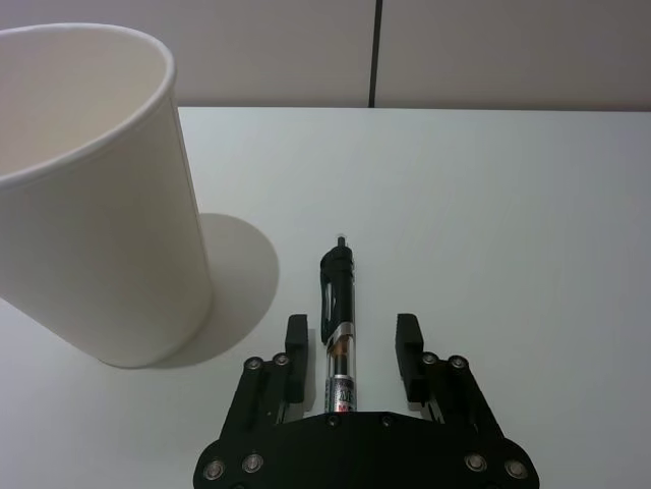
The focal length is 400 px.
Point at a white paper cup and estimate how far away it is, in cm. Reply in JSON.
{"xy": [93, 195], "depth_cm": 9.8}
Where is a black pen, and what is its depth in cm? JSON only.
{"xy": [338, 290], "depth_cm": 18.6}
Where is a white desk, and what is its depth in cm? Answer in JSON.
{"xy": [509, 204], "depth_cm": 23.9}
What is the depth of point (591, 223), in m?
0.23
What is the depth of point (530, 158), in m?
0.27
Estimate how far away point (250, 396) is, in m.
0.14
